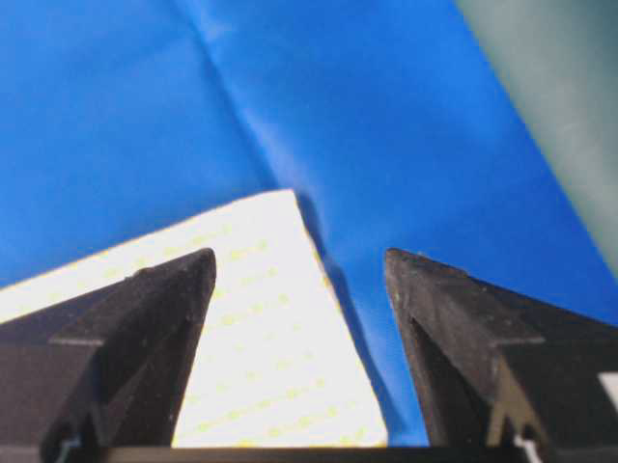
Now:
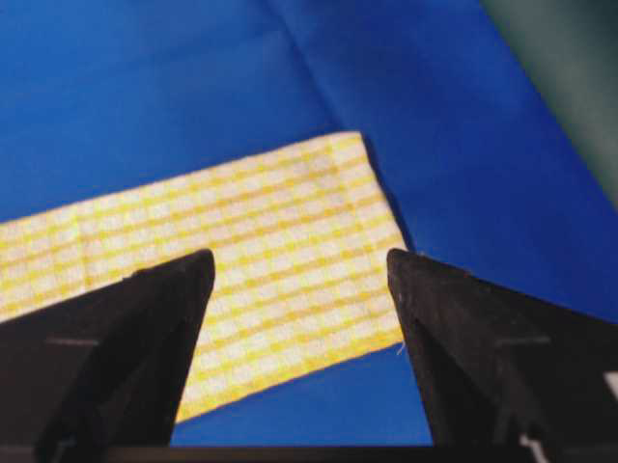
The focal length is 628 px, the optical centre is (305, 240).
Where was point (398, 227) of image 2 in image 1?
[345, 320]
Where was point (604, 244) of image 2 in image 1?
hidden
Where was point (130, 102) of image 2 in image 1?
[1, 153]
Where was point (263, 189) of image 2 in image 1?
hidden
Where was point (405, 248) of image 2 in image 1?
[353, 350]
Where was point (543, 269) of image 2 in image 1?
hidden
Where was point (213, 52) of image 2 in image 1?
[106, 76]
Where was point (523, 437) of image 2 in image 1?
on the gripper
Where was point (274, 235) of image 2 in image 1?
hidden
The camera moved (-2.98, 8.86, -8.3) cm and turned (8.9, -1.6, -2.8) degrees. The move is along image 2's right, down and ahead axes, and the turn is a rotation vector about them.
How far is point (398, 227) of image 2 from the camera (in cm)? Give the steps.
In image 1: (345, 320)
Lens distortion: small
With the camera's turn undone = (345, 320) rotated by (-8.9, 1.6, 2.8) degrees = (358, 425)
Disparity in y = 425 - 227 = 198 px
Pixels from centre = 425 - 240 = 185 px
Depth = (focal length * move down - pixels from centre * move ahead) / disparity = (628 * 8.86 - 185 * (-8.3)) / 198 = (5564.08 - (-1535.5)) / 198 = 7099.58 / 198 = 35.9 cm
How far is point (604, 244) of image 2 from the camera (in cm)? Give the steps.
In image 1: hidden, so can't triangulate
Estimated depth: about 35.0 cm
